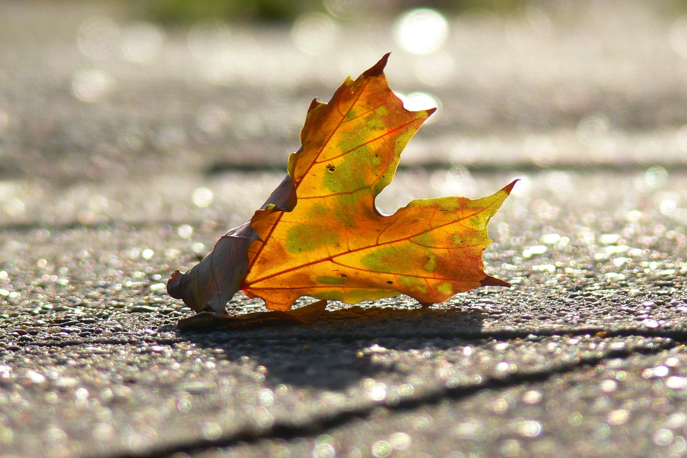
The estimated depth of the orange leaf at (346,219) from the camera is 0.289 meters.
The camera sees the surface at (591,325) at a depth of 0.279 meters.
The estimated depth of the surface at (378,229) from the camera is 0.289 meters.
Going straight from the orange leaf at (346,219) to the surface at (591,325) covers 0.062 meters.
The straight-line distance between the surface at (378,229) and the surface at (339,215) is 0.010 meters.
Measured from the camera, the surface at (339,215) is 0.289 meters away.
